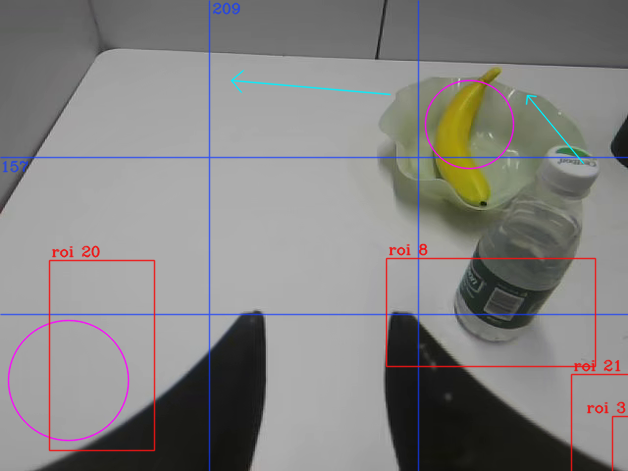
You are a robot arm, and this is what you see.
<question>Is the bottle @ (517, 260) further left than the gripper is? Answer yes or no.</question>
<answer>No</answer>
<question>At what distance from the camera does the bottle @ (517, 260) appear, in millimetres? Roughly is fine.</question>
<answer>329</answer>
